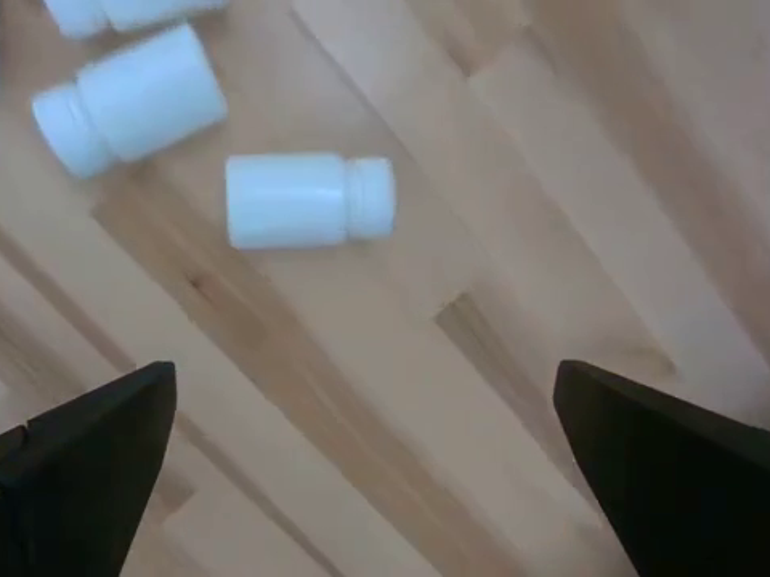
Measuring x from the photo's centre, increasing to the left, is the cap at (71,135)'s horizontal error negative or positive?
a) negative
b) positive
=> b
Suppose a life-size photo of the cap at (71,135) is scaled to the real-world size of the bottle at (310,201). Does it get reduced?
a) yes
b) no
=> b
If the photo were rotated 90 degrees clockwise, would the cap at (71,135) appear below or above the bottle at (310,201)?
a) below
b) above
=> b
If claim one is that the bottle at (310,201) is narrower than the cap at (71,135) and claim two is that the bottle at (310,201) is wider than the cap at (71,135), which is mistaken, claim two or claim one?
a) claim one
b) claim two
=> a
